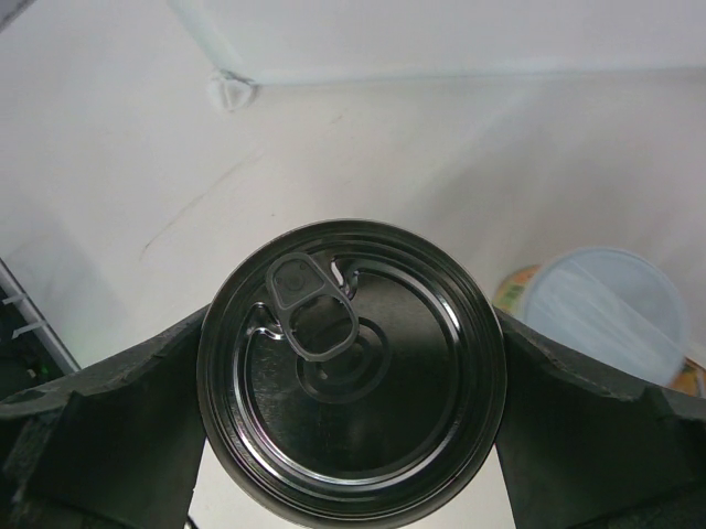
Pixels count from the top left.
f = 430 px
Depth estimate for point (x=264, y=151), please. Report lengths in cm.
Somewhere near 31.2 cm.

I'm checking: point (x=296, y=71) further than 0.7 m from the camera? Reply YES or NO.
NO

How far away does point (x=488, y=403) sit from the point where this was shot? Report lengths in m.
I'd estimate 0.112 m.

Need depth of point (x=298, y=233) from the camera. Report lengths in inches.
Somewhere near 4.5 in.

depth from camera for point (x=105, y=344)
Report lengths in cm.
It's roughly 31.1 cm from the lens.

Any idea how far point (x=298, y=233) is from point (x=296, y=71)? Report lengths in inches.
Best guess: 8.6 in.

